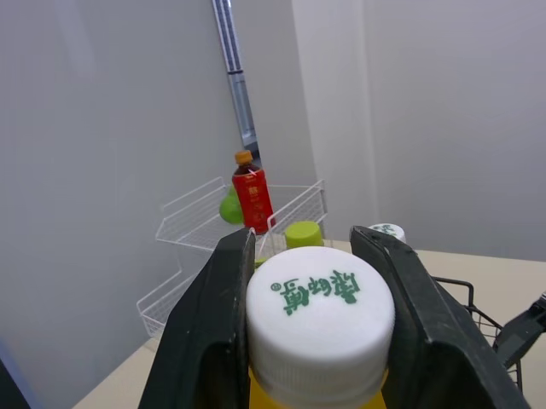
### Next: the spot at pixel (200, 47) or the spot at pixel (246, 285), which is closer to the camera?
spot at pixel (246, 285)

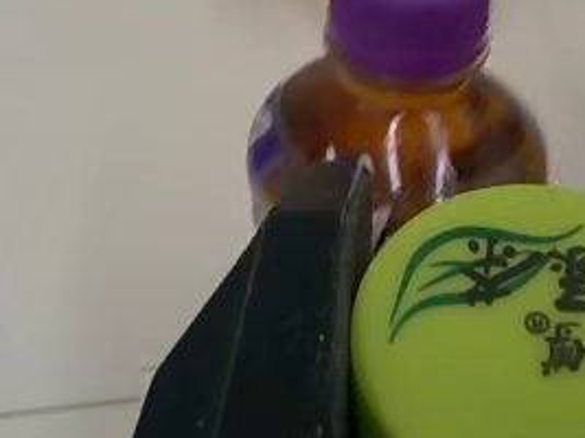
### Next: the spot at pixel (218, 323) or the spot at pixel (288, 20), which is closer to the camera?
spot at pixel (218, 323)

